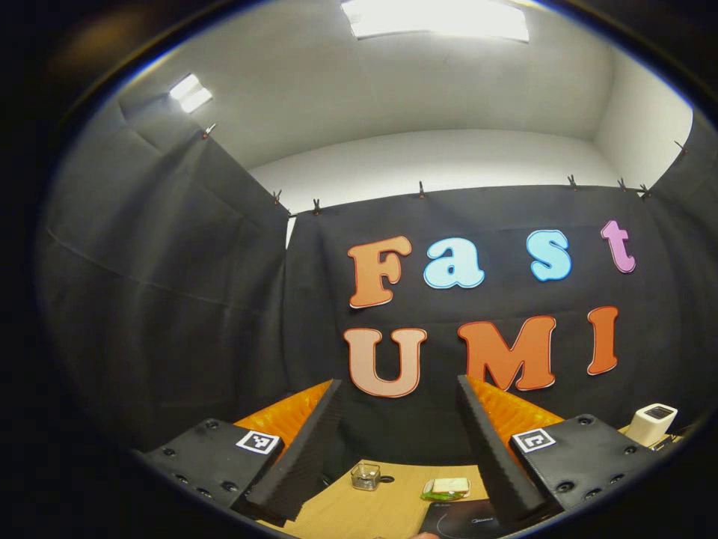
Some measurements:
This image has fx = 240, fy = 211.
What's the camera's distance to the spot at pixel (295, 244) in meters? Leave out the unit.

1.13

camera to the cloth rise plain white walls at (439, 162) distance pls
(in meters) Leave out the unit.

1.79

Could you check if the spot at pixel (361, 122) is closer to the camera than 5 meters?

Yes

The spot at pixel (511, 126) or the spot at pixel (506, 243), which one's closer?

spot at pixel (506, 243)

Is the spot at pixel (388, 114) less than 0.9 meters out from the lens?

No

